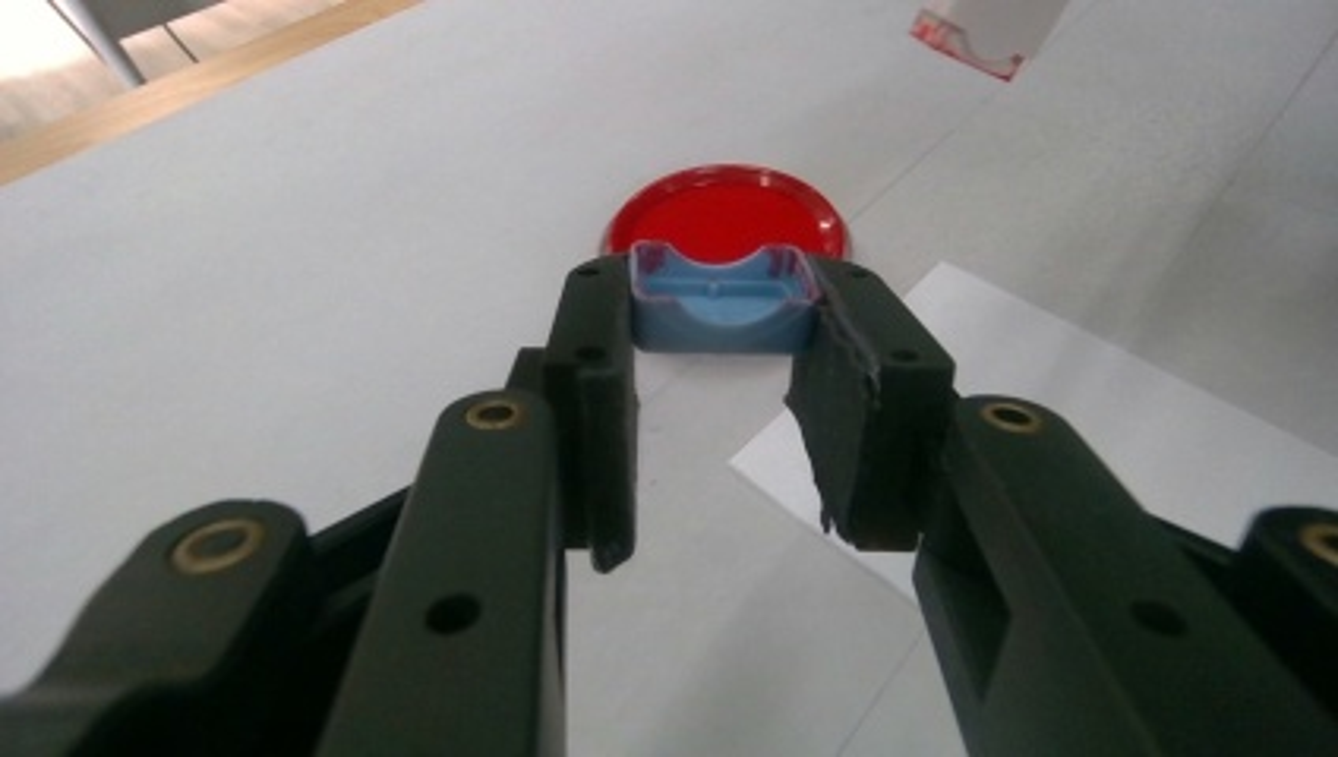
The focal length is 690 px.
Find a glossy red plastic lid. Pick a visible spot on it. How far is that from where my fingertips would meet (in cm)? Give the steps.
Where the fingertips would meet: pixel (699, 349), depth ≈ 10.8 cm
Glossy red plastic lid: pixel (721, 212), depth ≈ 22.9 cm
Forward = object depth - fingertip depth = 22.9 - 10.8 = 12.1 cm
Right of the fingertips ≈ 1.3 cm
Down from the fingertips ≈ -5.1 cm
Straight-line distance = √(forward² + right² + down²) = √(12.1² + 1.3² + (-5.1)²) = 13.2 cm
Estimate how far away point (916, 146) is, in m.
0.267
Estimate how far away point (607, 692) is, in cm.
14.9
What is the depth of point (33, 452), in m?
0.201
